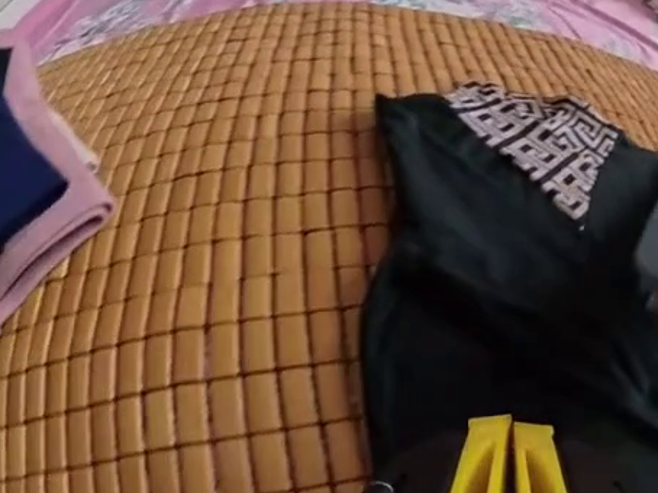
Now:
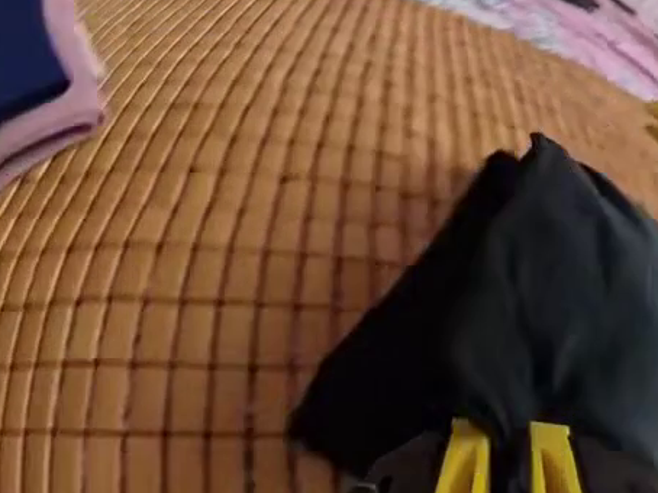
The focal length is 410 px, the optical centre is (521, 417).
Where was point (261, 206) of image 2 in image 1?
[291, 265]
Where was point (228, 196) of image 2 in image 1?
[256, 261]
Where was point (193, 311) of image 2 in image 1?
[255, 381]
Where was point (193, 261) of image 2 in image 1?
[242, 333]
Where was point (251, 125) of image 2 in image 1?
[258, 182]
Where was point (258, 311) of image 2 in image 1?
[314, 369]
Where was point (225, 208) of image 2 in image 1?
[257, 273]
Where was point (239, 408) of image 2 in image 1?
[318, 461]
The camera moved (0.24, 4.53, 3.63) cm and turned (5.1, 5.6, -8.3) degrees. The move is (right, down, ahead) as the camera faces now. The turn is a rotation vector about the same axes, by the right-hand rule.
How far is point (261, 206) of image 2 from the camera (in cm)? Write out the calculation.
Same point in image 1: (291, 265)
Lens distortion: too large to triangulate
Depth by eye ≈ 31.3 cm
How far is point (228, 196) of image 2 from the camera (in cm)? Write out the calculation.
Same point in image 1: (256, 261)
Lens distortion: too large to triangulate
Depth by eye ≈ 29.8 cm
